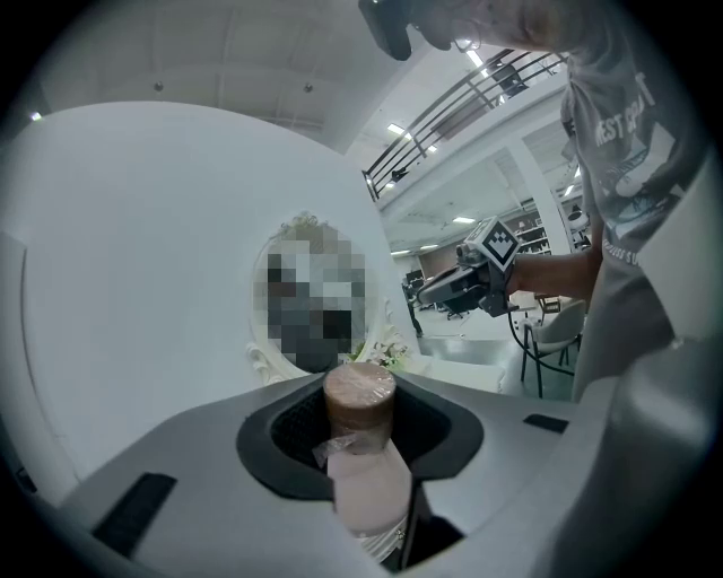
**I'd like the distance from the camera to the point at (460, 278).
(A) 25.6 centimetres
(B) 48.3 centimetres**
(A) 25.6 centimetres

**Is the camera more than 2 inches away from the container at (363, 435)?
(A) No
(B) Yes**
(B) Yes

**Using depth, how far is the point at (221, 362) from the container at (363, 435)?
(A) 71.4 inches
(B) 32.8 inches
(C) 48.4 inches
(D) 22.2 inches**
(D) 22.2 inches

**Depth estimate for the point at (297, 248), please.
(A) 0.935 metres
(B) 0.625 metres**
(B) 0.625 metres

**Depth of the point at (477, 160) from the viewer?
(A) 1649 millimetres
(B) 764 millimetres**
(A) 1649 millimetres

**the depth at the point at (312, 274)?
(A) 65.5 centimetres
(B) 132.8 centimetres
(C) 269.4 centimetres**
(A) 65.5 centimetres

